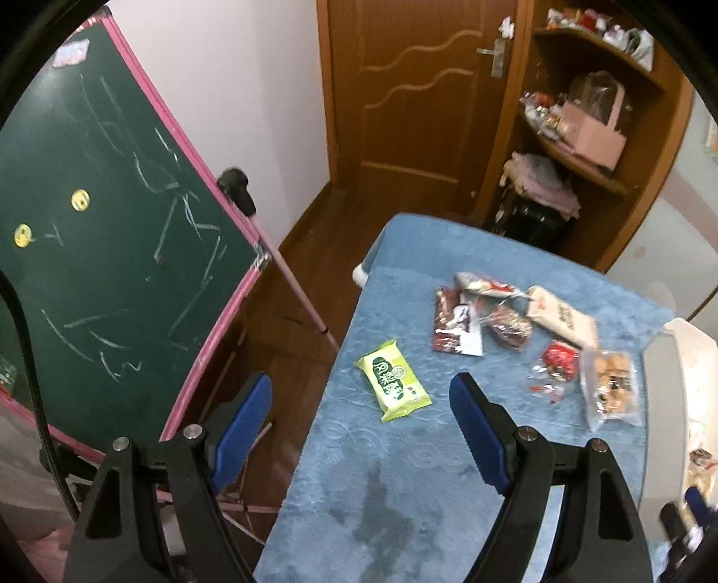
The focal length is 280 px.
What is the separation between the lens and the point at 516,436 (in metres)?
0.07

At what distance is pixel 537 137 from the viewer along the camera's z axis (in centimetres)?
63.1

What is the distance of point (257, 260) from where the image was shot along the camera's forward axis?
52.5cm

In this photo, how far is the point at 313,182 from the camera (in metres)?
1.32

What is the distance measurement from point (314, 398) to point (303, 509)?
75.9cm

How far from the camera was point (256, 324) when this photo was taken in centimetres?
108.3

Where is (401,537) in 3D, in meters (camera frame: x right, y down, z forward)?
(0.038, 0.199, 0.171)

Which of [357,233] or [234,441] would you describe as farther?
[357,233]

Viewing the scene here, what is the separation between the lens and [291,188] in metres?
1.14

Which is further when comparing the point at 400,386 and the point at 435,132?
the point at 435,132

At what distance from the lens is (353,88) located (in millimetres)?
1025

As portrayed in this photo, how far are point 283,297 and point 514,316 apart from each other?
1017 millimetres

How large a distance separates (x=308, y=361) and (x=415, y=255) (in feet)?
2.48

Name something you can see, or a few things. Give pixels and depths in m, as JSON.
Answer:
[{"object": "blue cloth-covered table", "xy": [404, 484], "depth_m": 0.200}, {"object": "green packet", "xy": [392, 385], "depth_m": 0.239}]

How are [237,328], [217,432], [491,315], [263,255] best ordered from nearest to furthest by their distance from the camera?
[217,432] → [491,315] → [263,255] → [237,328]

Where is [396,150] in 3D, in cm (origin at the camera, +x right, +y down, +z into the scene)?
(20.3, -79.3, 125.0)

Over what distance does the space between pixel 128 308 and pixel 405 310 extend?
1.260 feet

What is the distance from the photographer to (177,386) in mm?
374
